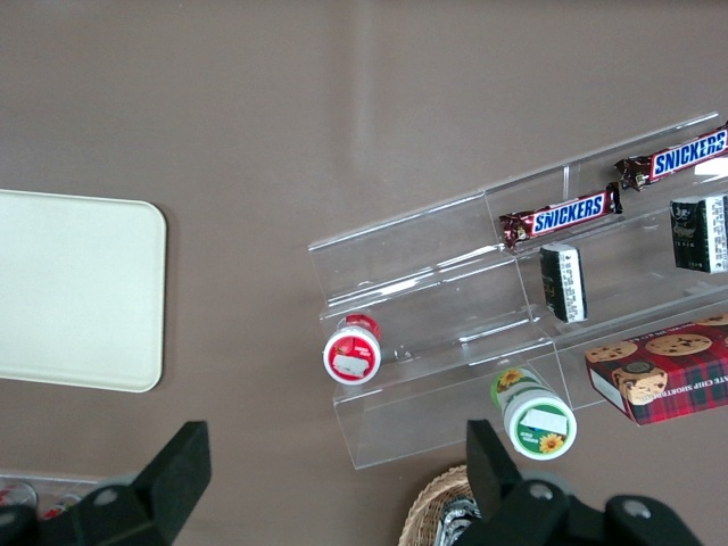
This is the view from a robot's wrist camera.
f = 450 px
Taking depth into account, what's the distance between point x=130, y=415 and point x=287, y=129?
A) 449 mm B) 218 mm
A) 449 mm
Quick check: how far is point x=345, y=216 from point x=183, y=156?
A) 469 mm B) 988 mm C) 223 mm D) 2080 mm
C) 223 mm
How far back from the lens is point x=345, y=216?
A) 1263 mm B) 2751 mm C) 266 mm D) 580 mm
D) 580 mm
